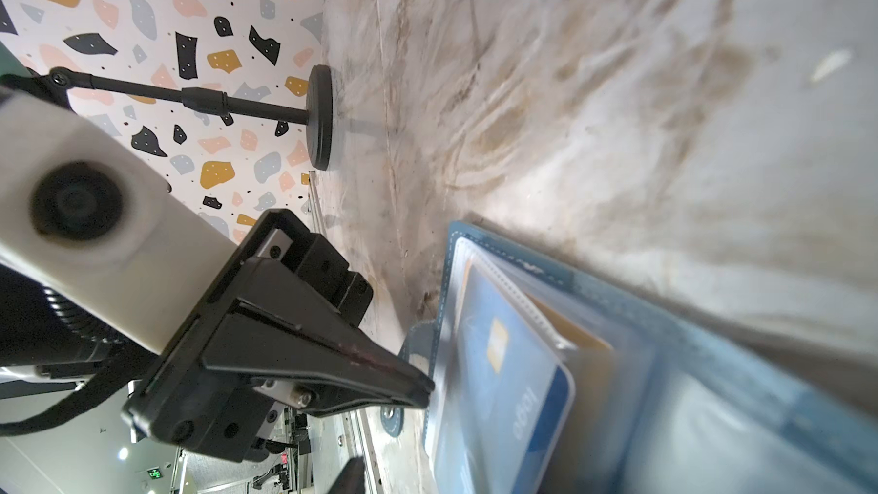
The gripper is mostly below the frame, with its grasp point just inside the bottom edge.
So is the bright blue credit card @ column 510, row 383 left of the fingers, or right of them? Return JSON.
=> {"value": "right"}
